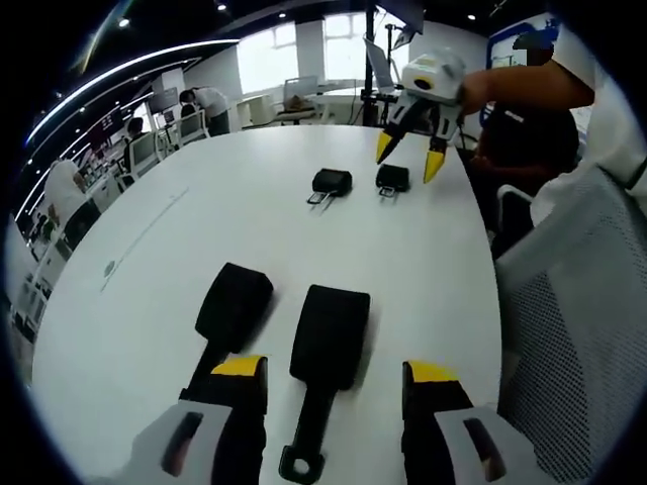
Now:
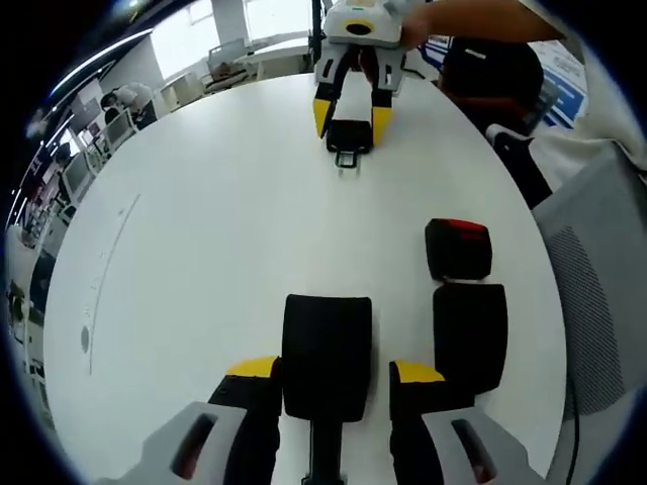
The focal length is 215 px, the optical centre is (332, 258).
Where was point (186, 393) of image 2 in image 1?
[156, 306]
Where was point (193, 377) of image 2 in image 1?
[166, 298]
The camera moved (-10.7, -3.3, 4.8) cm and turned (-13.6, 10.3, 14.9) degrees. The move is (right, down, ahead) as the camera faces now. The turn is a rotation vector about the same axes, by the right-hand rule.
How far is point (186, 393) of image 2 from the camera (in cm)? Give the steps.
Match in image 1: (156, 306)
Lens distortion: too large to triangulate
Depth by eye ≈ 11.2 cm
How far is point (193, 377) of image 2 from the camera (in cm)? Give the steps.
Match in image 1: (166, 298)
Lens distortion: too large to triangulate
Depth by eye ≈ 11.9 cm
